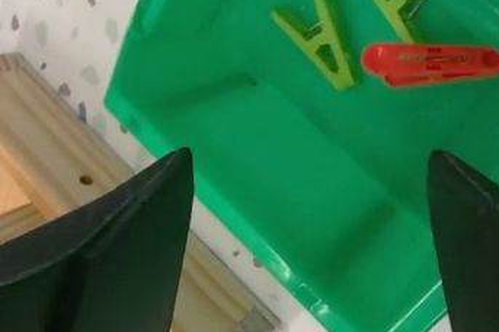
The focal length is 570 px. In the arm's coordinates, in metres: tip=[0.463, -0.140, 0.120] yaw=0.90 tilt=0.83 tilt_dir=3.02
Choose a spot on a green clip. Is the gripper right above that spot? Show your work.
Green clip: at (323, 47)
Going straight down, the gripper lands at: (434, 96)
Gap right in the picture ≈ -0.047 m
Gap up in the picture ≈ 0.019 m
Picture right, in the arm's axes = (cos(yaw), sin(yaw)) = (cos(0.90), sin(0.90)) = (0.622, 0.783)
Picture up, in the arm's axes = (-sin(yaw), cos(yaw)) = (-0.783, 0.622)
Move = gap right × picture right + gap up × picture up = -0.047 × (0.622, 0.783) + 0.019 × (-0.783, 0.622) = (-0.044, -0.025) m
Target = tip + move = (0.463, -0.140) + (-0.044, -0.025) = (0.419, -0.165) m
Distance to move = √((-0.044)² + (-0.025)²) = 0.051 m
Lined up (within 0.02 m)? 0.051 ≥ 0.02, so no
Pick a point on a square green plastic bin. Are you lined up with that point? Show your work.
Square green plastic bin: at (310, 168)
Going straight down, the gripper lands at: (434, 96)
Gap right in the picture ≈ -0.043 m
Gap up in the picture ≈ -0.031 m
Picture right, in the arm's axes = (cos(yaw), sin(yaw)) = (cos(0.90), sin(0.90)) = (0.622, 0.783)
Picture up, in the arm's axes = (-sin(yaw), cos(yaw)) = (-0.783, 0.622)
Move = gap right × picture right + gap up × picture up = -0.043 × (0.622, 0.783) + (-0.031) × (-0.783, 0.622) = (-0.002, -0.053) m
Target = tip + move = (0.463, -0.140) + (-0.002, -0.053) = (0.461, -0.193) m
Distance to move = √((-0.002)² + (-0.053)²) = 0.053 m
Lined up (within 0.02 m)? 0.053 ≥ 0.02, so no
